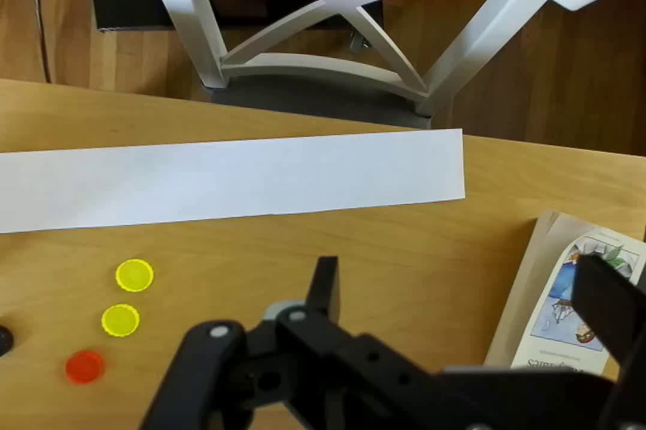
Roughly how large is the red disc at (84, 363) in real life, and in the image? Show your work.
True size ≈ 3.3 cm
Endpoints: (84, 350), (84, 384)
Size in the image = 384 − 350 = 34 px
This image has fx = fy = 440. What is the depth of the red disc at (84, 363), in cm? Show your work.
Depth = focal length × true size / size in the image = 440 × 3.3 / 34 = 42.7 cm
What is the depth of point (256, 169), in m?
0.43
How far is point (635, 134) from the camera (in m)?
1.40
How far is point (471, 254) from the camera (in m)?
0.49
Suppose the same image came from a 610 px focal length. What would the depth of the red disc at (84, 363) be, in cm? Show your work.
Depth = focal length × true size / size in the image = 610 × 3.3 / 34 = 59.2 cm
